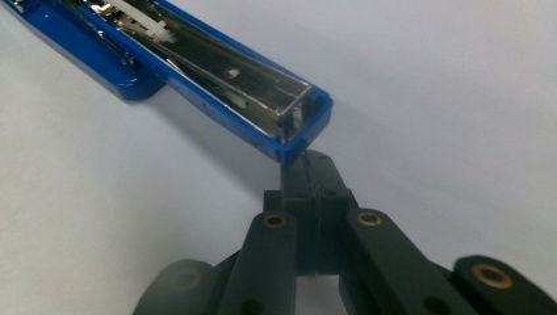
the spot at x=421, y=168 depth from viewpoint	12 cm
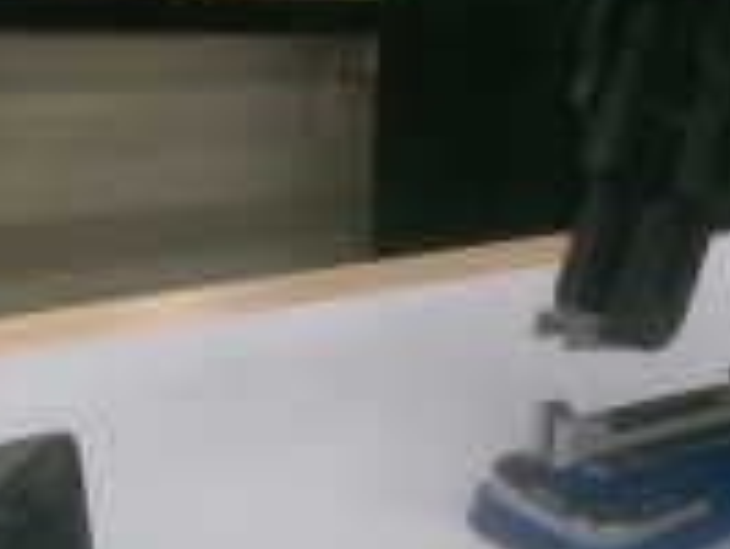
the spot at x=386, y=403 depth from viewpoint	43 cm
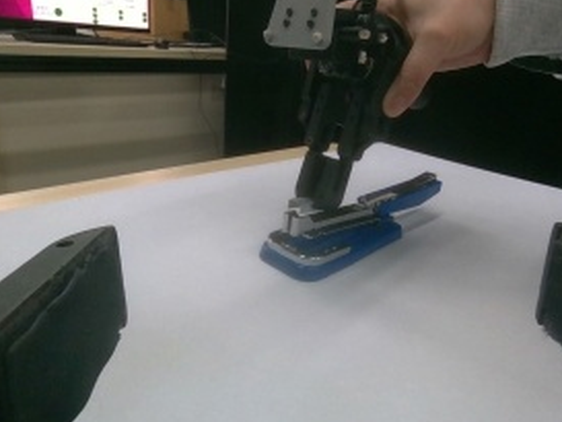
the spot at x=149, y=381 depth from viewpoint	22 cm
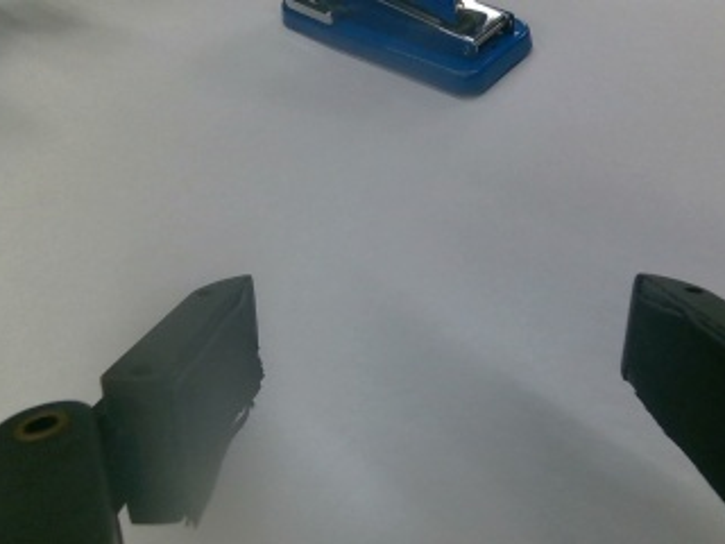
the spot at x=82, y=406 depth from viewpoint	7 cm
